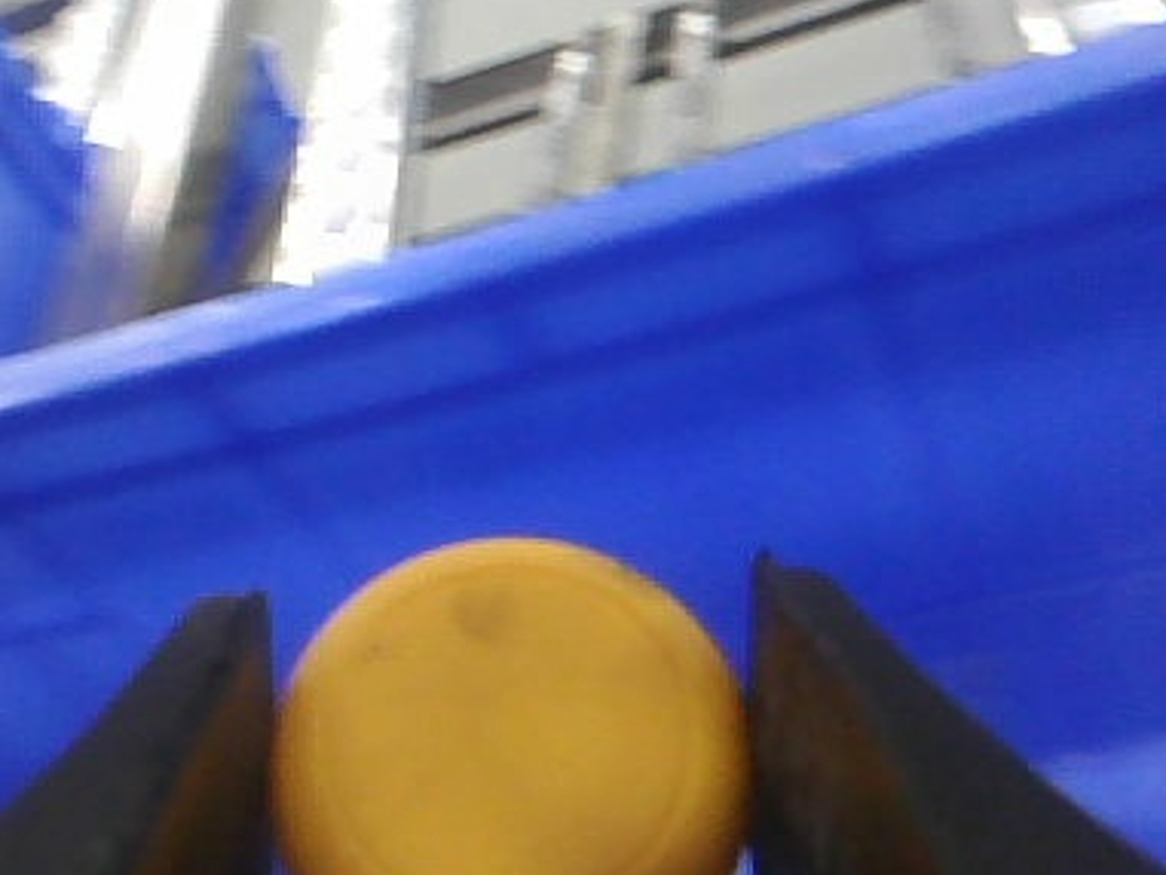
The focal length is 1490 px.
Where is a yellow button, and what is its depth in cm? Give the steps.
Location: (512, 769)
Opposite edges: (273, 796), (748, 796)
Apparent size = 748 − 273 = 475 px
True size ≈ 3.4 cm
Depth = focal length × true size ÷ apparent size = 1490 × 3.4 ÷ 475 = 10.7 cm
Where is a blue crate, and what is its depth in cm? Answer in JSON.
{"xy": [797, 383], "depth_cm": 30.9}
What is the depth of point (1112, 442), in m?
0.322
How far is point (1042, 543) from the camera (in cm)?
34.7
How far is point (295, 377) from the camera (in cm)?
30.9
